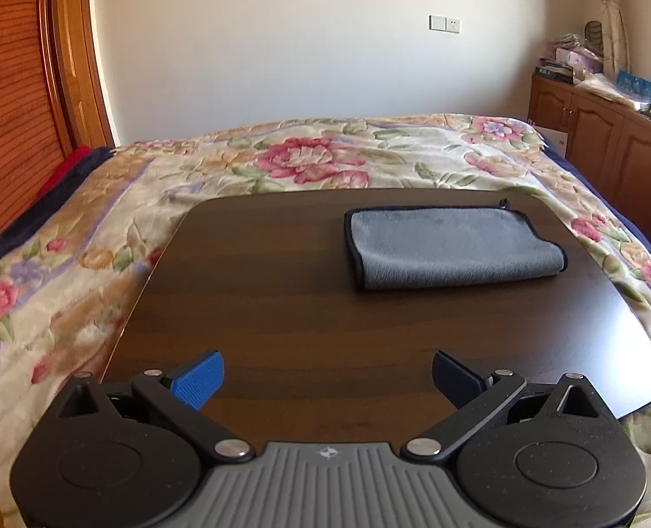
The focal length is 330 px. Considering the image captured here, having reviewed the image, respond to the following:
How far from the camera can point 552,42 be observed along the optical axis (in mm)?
1157

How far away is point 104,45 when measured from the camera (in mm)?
1190

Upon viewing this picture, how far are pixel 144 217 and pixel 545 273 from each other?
2.170 ft

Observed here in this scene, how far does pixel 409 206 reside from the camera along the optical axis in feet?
1.610

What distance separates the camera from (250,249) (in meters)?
0.431

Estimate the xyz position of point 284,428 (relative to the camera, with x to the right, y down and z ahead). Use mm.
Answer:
(-33, 131, 234)

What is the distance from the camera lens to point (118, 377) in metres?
0.269

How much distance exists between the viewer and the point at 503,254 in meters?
0.379

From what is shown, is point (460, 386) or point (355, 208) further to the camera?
point (355, 208)

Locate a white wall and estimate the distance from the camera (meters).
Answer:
(305, 62), 1.411 meters

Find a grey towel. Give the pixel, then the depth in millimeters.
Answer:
[453, 248], 395 millimeters

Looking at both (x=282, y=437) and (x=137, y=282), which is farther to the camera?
(x=137, y=282)

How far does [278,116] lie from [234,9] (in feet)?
2.160

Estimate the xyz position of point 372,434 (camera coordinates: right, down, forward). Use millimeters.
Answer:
(37, 133, 227)

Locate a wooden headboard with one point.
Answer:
(17, 119)

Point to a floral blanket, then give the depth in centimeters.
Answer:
(87, 254), 45.4 centimeters

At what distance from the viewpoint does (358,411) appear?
24.4 centimetres

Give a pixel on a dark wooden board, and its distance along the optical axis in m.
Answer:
[283,315], 0.333 m

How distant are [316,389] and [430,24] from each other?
1.754 metres

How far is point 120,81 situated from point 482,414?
2.069 metres

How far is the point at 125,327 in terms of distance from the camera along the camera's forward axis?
1.060 ft

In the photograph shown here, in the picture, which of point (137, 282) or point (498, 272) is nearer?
point (498, 272)
